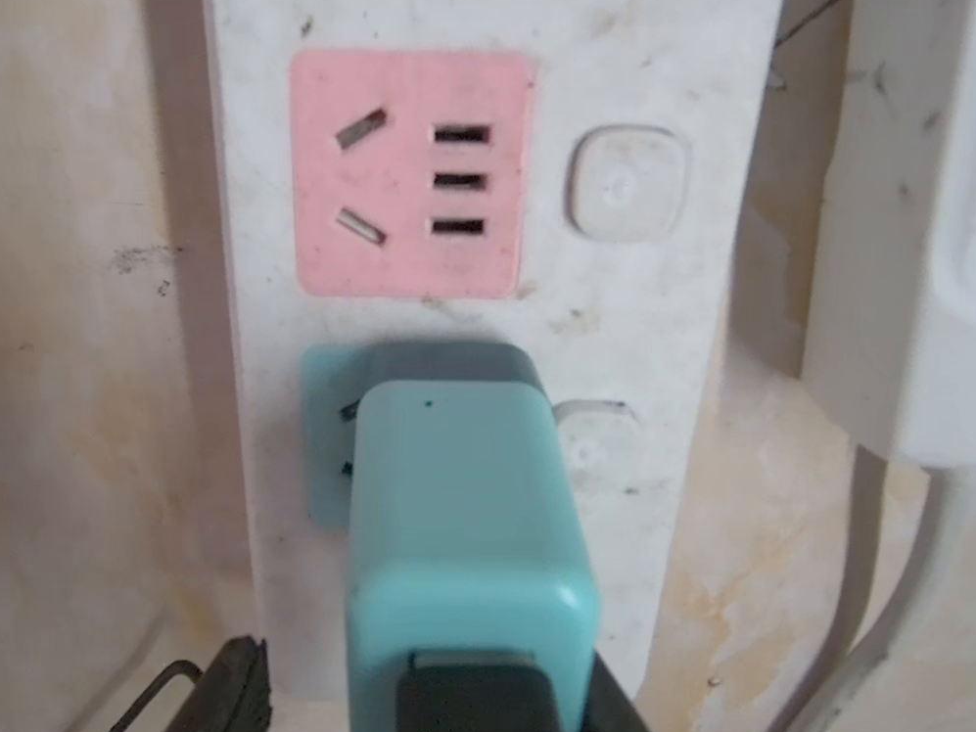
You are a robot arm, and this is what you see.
Query: To blur out the white multicolour power strip at pixel 646,47 for privacy, which half of the image should I blur, left or right?
Result: right
Query: If a vertical line swept across the image from right to left, which would it hit last: the teal plug at pixel 462,517 or the white multicolour power strip at pixel 646,47?
Result: the teal plug
Query: With pixel rows counted downward from the top edge, which has the larger row number, the white multicolour power strip at pixel 646,47 or the teal plug at pixel 462,517?
Result: the teal plug
